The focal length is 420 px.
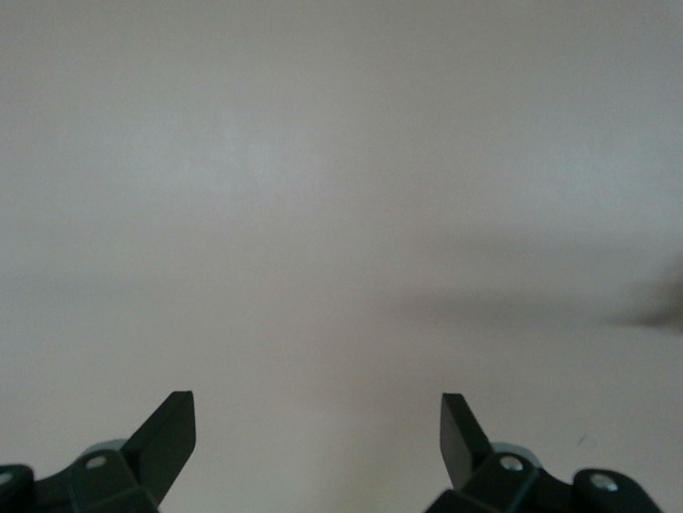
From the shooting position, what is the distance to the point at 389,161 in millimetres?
572

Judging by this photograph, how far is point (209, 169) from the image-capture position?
1.924 feet

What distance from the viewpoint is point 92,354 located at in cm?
63.6

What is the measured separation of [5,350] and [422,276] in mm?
647

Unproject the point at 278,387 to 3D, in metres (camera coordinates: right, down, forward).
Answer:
(-0.095, 0.197, 0.627)

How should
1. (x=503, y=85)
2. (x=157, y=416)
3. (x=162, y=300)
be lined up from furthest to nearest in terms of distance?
(x=162, y=300) > (x=503, y=85) > (x=157, y=416)

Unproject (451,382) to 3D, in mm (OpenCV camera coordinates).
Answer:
(163, 185, 612)

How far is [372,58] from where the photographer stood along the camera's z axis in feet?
1.819

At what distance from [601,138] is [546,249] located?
6.40 inches

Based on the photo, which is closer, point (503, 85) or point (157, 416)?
point (157, 416)

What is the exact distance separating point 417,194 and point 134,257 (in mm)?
419

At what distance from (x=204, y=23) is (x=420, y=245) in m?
0.420

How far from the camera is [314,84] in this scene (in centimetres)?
56.3

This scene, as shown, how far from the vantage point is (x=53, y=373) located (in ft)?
2.112

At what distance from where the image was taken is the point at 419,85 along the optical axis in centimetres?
55.6

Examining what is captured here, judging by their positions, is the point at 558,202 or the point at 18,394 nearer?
the point at 558,202

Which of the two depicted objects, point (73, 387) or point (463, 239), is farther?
point (73, 387)

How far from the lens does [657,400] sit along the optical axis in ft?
1.967

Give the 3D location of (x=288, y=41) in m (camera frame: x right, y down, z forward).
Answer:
(-0.071, -0.287, 0.557)

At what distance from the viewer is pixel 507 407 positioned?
61.3 centimetres

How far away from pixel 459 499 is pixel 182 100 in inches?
23.93

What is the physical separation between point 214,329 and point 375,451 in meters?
0.306

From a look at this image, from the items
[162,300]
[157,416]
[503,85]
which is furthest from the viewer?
[162,300]
